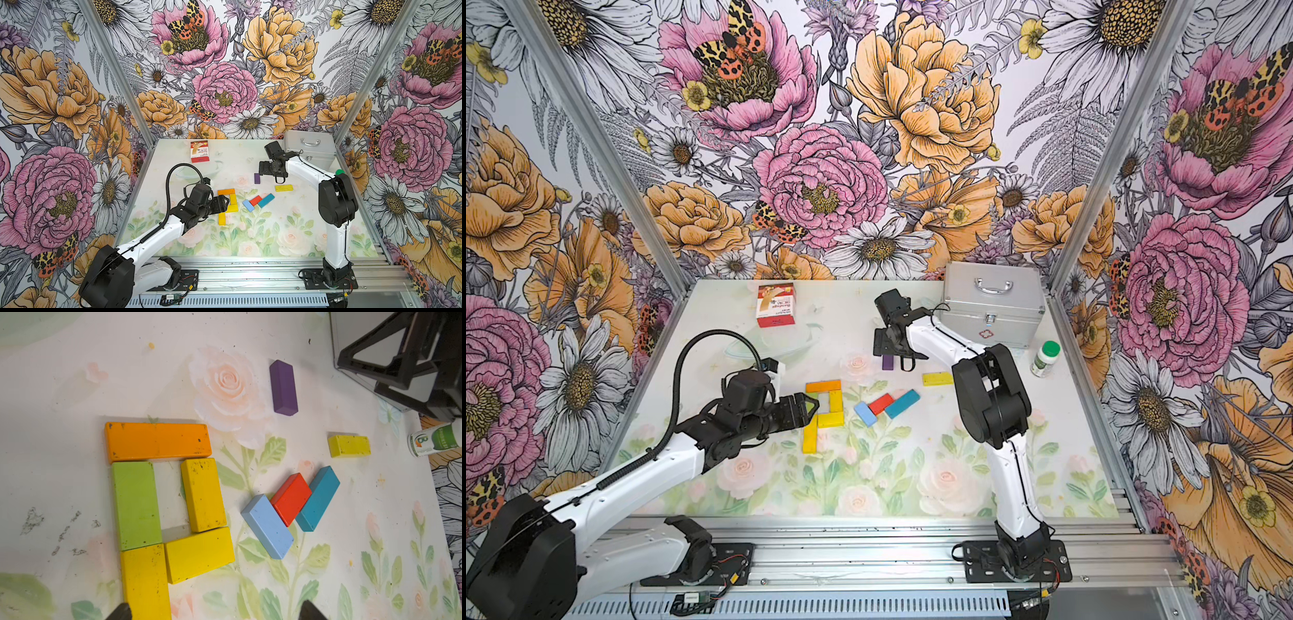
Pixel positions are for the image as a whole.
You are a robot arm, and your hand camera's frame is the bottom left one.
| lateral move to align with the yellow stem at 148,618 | 4.9 cm to the left |
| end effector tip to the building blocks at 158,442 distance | 13.4 cm |
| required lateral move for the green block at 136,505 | Left |
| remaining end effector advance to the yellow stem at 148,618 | 4.2 cm |
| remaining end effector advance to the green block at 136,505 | 8.3 cm |
